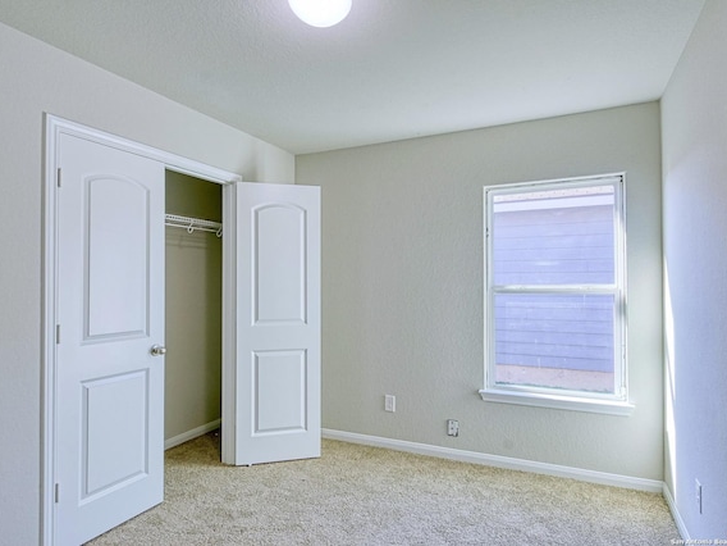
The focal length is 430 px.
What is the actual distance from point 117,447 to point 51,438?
0.39m

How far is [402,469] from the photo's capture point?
3106mm

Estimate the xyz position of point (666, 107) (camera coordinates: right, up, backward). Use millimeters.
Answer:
(1791, 979, -2532)

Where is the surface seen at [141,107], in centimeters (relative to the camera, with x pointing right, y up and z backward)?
(-131, 98, -258)

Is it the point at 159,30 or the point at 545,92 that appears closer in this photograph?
the point at 159,30

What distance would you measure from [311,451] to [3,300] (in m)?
2.20

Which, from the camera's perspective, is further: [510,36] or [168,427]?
[168,427]

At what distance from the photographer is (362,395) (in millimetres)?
3653

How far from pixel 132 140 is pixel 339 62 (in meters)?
1.28

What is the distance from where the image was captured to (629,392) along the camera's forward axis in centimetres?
277

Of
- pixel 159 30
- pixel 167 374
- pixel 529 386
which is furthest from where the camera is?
pixel 167 374

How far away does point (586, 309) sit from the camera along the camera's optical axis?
2.94m

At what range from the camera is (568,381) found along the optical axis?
2988mm

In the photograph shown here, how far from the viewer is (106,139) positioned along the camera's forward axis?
2382mm

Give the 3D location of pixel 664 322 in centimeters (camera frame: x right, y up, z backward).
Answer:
(187, -31, -266)

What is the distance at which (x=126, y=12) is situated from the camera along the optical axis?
1869mm

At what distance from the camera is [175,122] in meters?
2.81

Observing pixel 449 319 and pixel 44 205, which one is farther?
pixel 449 319

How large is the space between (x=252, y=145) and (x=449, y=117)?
1.56m

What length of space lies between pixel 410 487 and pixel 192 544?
1321 millimetres

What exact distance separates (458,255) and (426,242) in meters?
0.28

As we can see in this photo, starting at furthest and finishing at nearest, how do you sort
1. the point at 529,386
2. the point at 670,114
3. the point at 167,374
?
the point at 167,374
the point at 529,386
the point at 670,114

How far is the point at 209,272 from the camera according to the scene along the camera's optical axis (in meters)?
4.09
